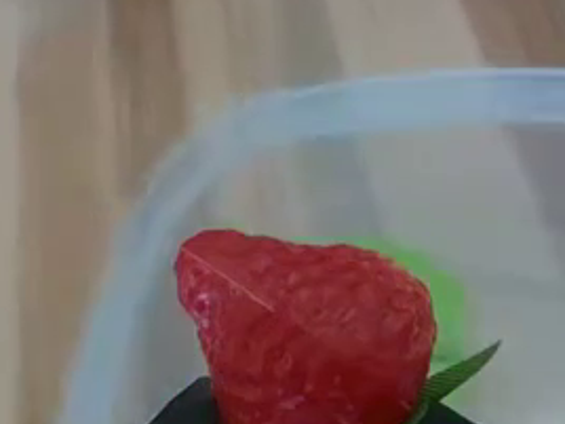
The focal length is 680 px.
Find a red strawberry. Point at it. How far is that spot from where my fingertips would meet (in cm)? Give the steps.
Where the fingertips would meet: pixel (298, 398), depth ≈ 10.9 cm
Red strawberry: pixel (315, 317), depth ≈ 8.6 cm
Ahead = object depth − fingertip depth = 8.6 − 10.9 = -2.3 cm
Right of the fingertips ≈ 0.0 cm
Down from the fingertips ≈ -1.4 cm
Straight-line distance = √(ahead² + right² + down²) = √((-2.3)² + 0.0² + (-1.4)²) = 2.7 cm
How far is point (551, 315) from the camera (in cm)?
18.5
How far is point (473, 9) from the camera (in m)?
0.231
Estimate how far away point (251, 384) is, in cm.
8.7
